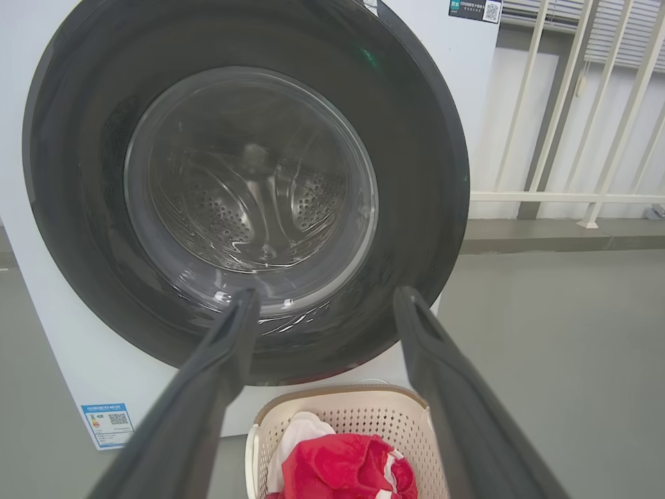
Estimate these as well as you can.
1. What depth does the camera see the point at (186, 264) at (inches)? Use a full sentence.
The z-distance from the camera to the point at (186, 264) is 18.8 inches.
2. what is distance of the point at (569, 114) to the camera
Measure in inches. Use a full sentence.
The z-distance from the camera to the point at (569, 114) is 59.7 inches.
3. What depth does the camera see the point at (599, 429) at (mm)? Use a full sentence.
The point at (599, 429) is at a depth of 692 millimeters.
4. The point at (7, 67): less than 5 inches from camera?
nope
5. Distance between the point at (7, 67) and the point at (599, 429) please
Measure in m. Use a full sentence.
In the real scene, the point at (7, 67) and the point at (599, 429) are separated by 1.106 meters, point to point.
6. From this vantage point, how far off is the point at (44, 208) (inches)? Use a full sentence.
The z-distance from the camera to the point at (44, 208) is 13.8 inches.
